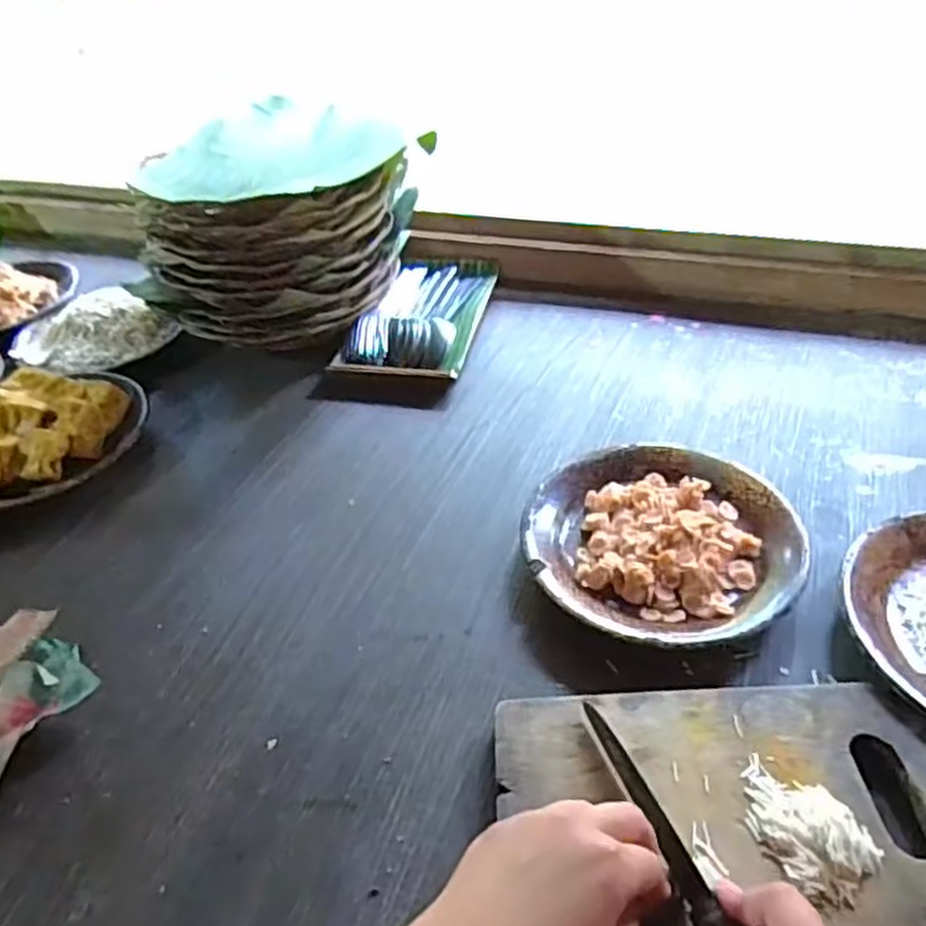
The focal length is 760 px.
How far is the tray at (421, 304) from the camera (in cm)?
78.8
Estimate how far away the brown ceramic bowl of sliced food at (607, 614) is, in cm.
52.7
